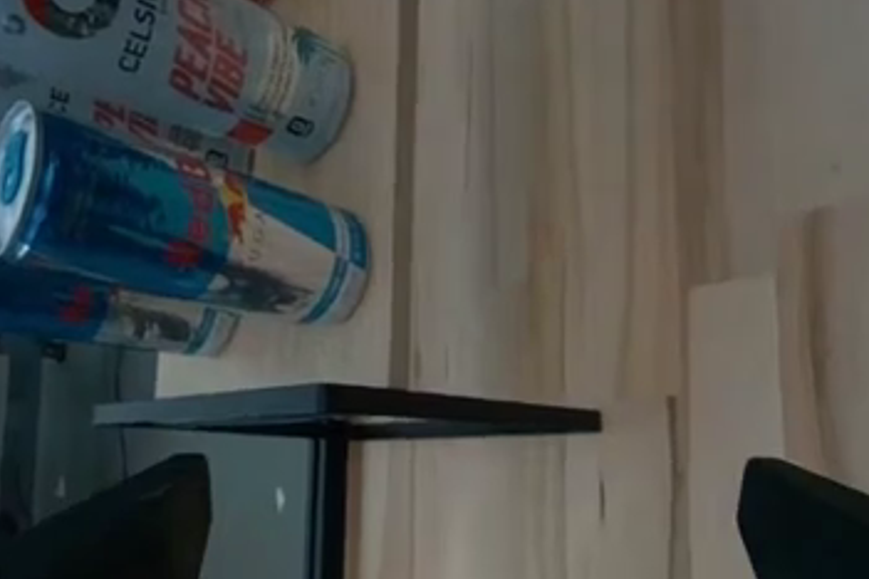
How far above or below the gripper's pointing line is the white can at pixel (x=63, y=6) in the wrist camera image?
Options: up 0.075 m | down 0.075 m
up 0.075 m

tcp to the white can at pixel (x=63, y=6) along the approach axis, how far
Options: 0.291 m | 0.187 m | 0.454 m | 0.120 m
0.187 m

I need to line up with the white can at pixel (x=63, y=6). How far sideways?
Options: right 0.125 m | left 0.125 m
left 0.125 m

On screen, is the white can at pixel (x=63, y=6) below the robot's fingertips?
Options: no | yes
no

